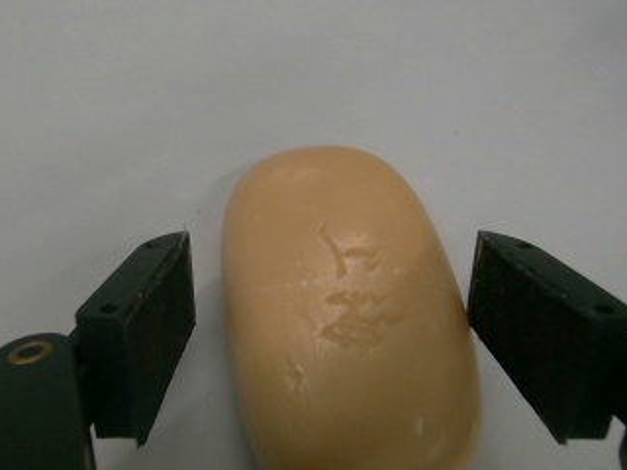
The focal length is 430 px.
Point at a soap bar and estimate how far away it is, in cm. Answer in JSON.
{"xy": [353, 357], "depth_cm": 8.9}
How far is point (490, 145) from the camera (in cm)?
14.7
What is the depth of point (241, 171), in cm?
13.7
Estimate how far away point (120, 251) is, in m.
0.123
